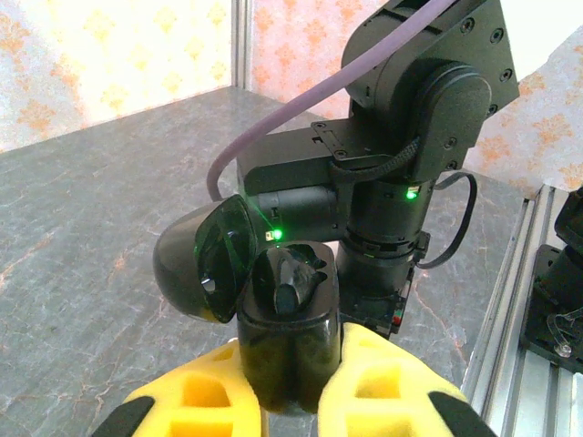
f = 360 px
the spot at pixel (159,261) depth: 69 mm
range to the spot at pixel (480,364): 347 mm
est. distance the spot at pixel (545,271) to the spot at pixel (220,146): 528 mm
depth of the spot at pixel (136,26): 674 mm
